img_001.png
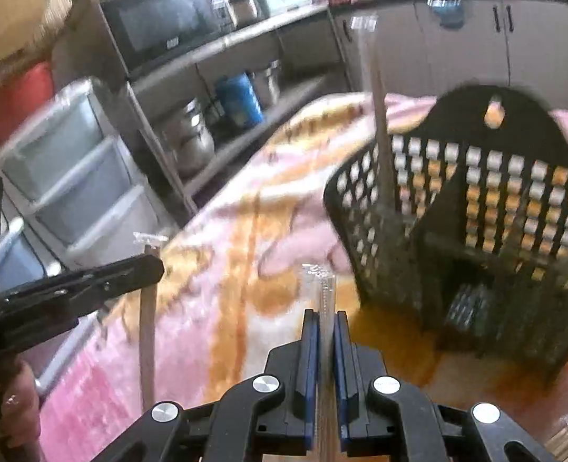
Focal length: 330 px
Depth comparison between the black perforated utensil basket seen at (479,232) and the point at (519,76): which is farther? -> The point at (519,76)
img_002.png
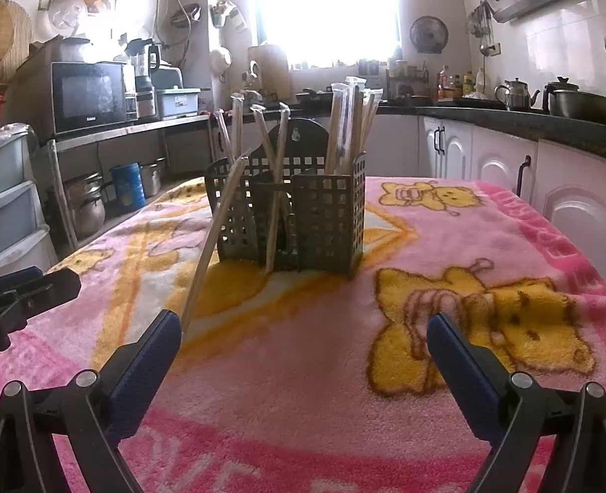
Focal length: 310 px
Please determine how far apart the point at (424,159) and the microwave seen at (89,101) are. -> 161cm
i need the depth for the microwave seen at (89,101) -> 82cm
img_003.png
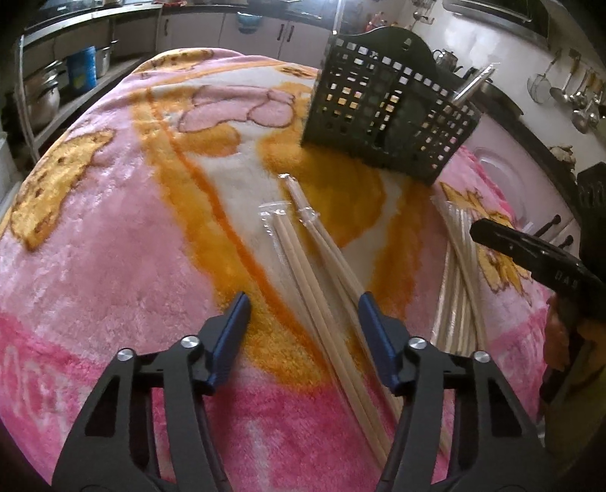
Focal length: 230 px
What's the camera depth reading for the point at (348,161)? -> 23cm
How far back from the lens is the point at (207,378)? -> 6cm
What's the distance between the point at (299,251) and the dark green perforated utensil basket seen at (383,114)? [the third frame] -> 16cm
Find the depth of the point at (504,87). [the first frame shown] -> 14cm
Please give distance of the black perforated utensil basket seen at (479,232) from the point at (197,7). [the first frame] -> 108cm
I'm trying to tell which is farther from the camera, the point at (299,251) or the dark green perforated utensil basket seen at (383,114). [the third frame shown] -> The dark green perforated utensil basket seen at (383,114)
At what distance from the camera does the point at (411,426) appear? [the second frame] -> 16cm
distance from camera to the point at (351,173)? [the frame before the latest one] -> 28cm
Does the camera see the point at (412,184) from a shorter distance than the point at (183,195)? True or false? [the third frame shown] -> False
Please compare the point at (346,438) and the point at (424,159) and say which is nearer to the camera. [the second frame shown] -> The point at (346,438)
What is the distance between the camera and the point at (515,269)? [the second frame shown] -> 29cm
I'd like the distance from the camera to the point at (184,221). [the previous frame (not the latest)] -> 51cm
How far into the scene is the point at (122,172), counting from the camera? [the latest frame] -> 14cm
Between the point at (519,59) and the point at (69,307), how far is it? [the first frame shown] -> 167cm
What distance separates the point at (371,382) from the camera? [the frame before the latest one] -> 19cm
